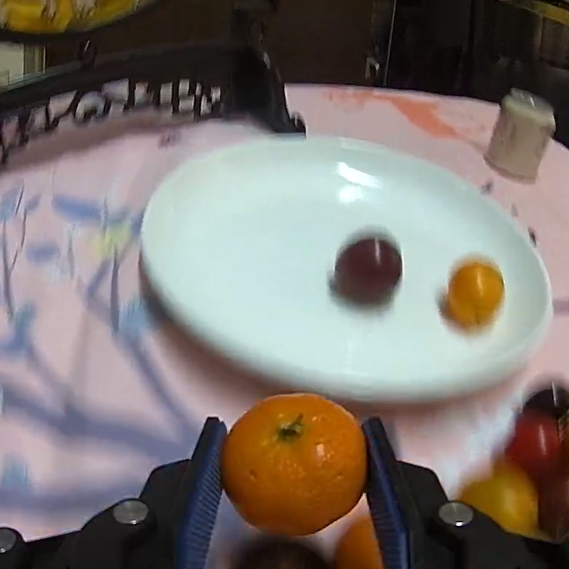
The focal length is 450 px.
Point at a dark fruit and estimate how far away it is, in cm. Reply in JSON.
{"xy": [365, 277], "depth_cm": 23.8}
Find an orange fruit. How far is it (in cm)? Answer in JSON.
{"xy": [292, 455], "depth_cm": 10.1}
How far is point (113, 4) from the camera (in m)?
0.297
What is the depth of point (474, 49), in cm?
96.9
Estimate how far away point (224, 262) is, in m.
0.272
